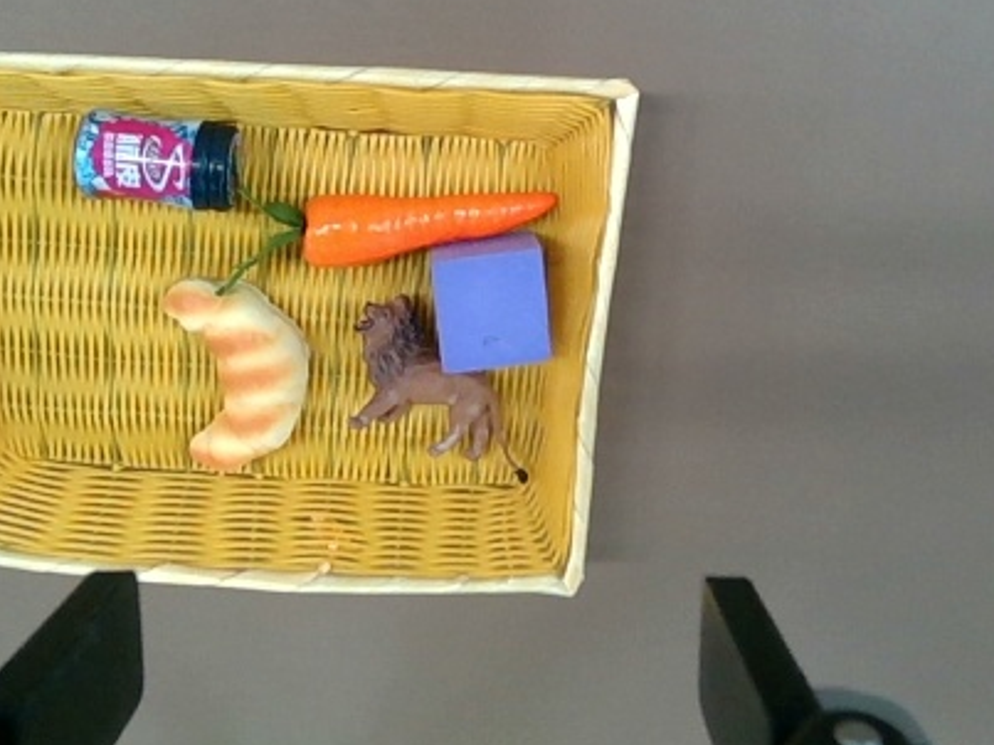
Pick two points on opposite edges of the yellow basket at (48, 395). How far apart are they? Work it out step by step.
True size ≈ 28.0 cm
Edge pixels: (224, 585), (247, 65)
Size in the image = √((247 - 224)² + (585 - 65)²) = 521 px
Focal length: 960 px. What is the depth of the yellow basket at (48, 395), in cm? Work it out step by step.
Distance = focal length × true size / size in the image = 960 × 28.0 / 521 = 51.6 cm
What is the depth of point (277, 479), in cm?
58.2
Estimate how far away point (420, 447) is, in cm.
58.3
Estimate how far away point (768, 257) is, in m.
0.56
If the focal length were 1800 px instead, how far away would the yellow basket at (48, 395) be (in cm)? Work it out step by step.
Distance = focal length × true size / size in the image = 1800 × 28.0 / 521 = 96.7 cm
